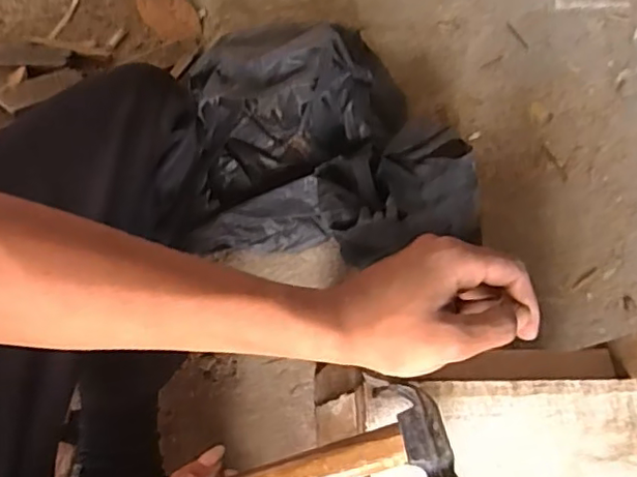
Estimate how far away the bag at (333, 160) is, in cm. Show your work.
Opposite edges: (202, 149), (473, 149)
Actual span ~ 29.8 cm
Apparent span = 473 - 202 = 271 px
Focal length ~ 630 px
Distance = focal length * actual span / apparent span = 630 * 29.8 / 271 = 69.3 cm
